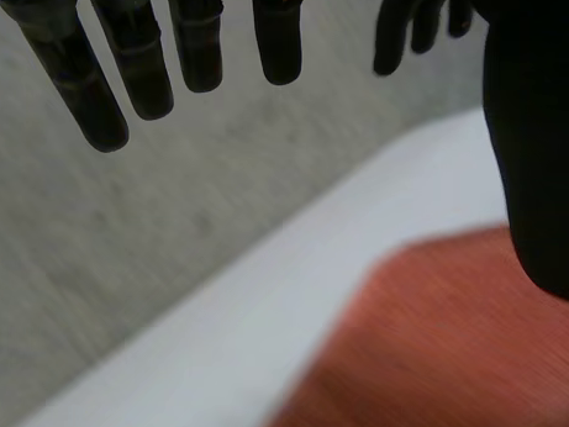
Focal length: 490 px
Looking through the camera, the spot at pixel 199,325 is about 515 millimeters away.
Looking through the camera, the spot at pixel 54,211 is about 573 millimeters away.
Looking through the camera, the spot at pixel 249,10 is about 743 millimeters away.
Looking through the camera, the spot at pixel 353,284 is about 404 millimeters away.
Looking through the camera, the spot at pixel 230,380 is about 360 millimeters away.
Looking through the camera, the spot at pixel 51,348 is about 556 millimeters away.
